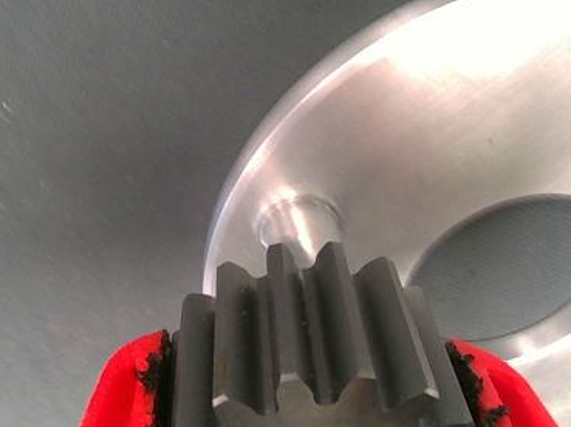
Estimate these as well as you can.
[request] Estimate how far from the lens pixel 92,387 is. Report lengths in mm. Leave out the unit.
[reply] 144
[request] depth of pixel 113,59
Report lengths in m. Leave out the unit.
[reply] 0.099
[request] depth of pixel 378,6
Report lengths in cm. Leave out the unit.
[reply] 10.1
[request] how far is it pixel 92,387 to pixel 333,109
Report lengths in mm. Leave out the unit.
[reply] 92
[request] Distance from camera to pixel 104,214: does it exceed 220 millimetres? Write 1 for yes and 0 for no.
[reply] 0
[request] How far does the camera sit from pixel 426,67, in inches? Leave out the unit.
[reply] 4.0
